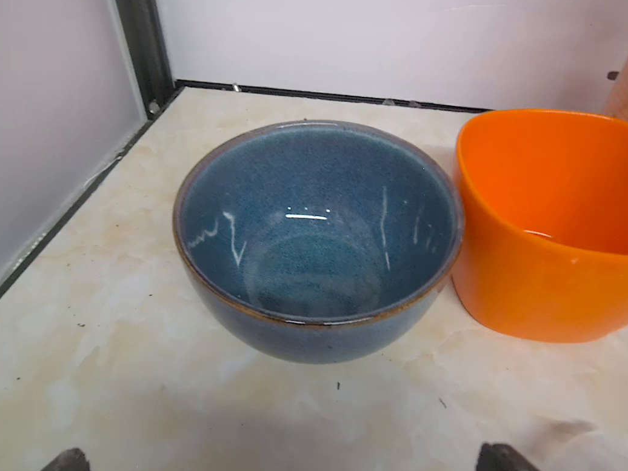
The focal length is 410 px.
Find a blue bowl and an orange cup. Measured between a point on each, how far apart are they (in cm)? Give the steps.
Blue bowl: pixel (316, 248), depth ≈ 24.9 cm
Orange cup: pixel (574, 229), depth ≈ 24.6 cm
Offset in the image plane ≈ 15.6 cm
Depth offset = 24.9 - 24.6 = 0.3 cm
Total distance = √(offset in the image plane² + depth offset²) = √(15.6² + 0.3²) = 15.6 cm
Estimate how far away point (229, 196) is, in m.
0.231
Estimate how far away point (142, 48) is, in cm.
43.2
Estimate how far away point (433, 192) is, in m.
0.206
